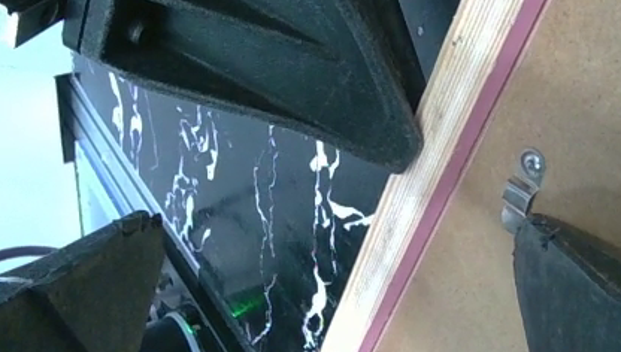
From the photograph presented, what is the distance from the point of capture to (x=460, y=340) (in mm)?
182

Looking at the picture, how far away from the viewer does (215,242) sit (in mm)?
363

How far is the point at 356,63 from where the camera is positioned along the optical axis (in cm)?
14.8

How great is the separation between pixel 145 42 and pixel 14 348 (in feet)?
0.281

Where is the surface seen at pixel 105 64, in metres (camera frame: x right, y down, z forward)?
(-0.046, -0.025, 0.150)

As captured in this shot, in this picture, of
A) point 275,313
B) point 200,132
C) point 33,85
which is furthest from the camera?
point 33,85

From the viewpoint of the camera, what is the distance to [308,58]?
5.94 inches

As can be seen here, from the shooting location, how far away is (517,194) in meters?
0.151

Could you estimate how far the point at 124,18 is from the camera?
5.77 inches

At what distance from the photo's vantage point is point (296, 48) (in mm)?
148

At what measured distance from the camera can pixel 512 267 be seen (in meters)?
0.158

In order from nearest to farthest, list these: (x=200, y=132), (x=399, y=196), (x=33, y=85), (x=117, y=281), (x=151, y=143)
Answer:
(x=117, y=281) → (x=399, y=196) → (x=200, y=132) → (x=151, y=143) → (x=33, y=85)

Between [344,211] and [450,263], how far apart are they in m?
0.068

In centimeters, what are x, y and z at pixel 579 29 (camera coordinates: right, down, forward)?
(5.5, -3.0, 12.6)

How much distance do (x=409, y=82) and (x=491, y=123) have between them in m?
0.023

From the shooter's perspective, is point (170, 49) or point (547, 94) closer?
point (547, 94)

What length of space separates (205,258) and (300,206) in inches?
5.22

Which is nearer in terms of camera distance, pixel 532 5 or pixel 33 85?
pixel 532 5

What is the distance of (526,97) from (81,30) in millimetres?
100

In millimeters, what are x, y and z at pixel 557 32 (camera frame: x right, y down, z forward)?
(52, -30, 131)

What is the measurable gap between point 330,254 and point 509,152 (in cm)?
11.9

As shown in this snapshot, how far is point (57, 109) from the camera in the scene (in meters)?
0.602

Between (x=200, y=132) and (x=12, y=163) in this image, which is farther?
(x=12, y=163)
